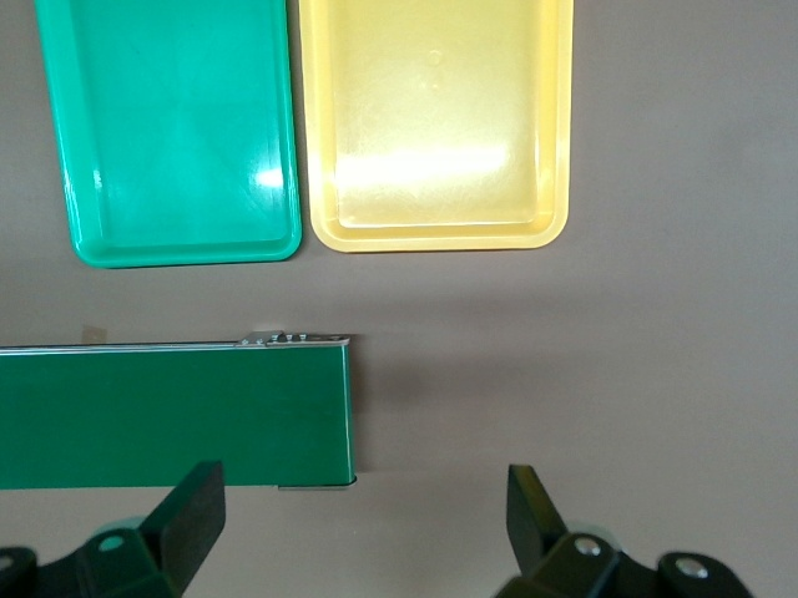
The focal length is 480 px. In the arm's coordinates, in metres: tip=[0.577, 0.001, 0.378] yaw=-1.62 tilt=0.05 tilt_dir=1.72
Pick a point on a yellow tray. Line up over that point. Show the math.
Yellow tray: pixel (439, 99)
Spot straight below the gripper: (404, 312)
Offset right in the picture ≈ 0.040 m
Offset up in the picture ≈ 0.226 m
Picture right, in the arm's axes = (cos(yaw), sin(yaw)) = (cos(-1.62), sin(-1.62)) = (-0.049, -0.999)
Picture up, in the arm's axes = (-sin(yaw), cos(yaw)) = (0.999, -0.049)
Move = offset right × picture right + offset up × picture up = 0.040 × (-0.049, -0.999) + 0.226 × (0.999, -0.049) = (0.224, -0.051) m
New position = tip + move = (0.577, 0.001) + (0.224, -0.051) = (0.801, -0.050) m
Length of the move = √(0.224² + (-0.051)²) = 0.230 m
Already lined up (within 0.02 m)? 0.230 ≥ 0.02, so no
